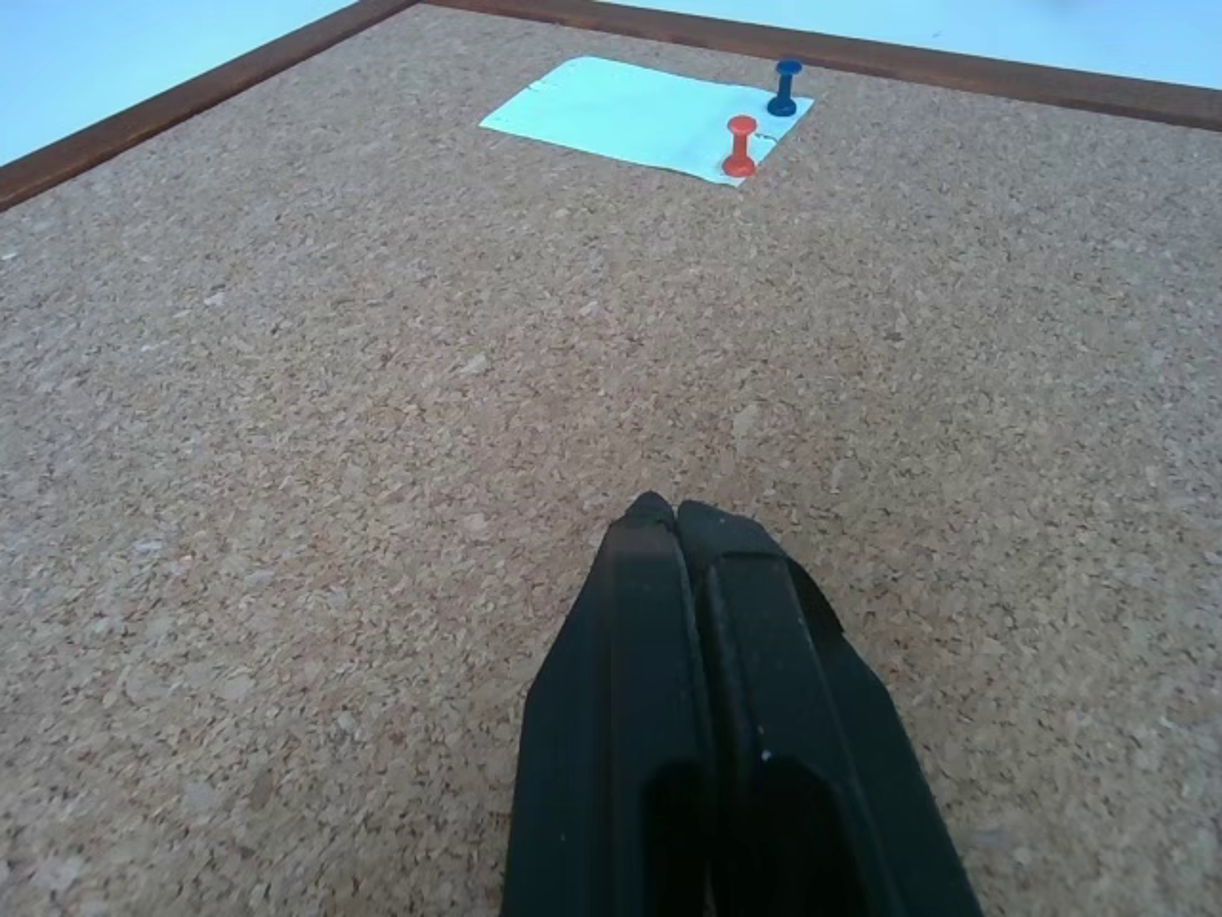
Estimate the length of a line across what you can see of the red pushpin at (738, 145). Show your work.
Physical size ≈ 1.4 cm
Edges: (738, 115), (738, 178)
Size in the image = 178 - 115 = 63 px
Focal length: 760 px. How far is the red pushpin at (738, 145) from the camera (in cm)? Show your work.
Depth = focal length × physical size / size in the image = 760 × 1.4 / 63 = 16.9 cm
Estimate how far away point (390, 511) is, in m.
0.115
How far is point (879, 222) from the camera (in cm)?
16.1
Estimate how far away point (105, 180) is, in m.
0.190
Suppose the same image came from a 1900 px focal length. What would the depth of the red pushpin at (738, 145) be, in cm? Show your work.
Depth = focal length × physical size / size in the image = 1900 × 1.4 / 63 = 42.2 cm
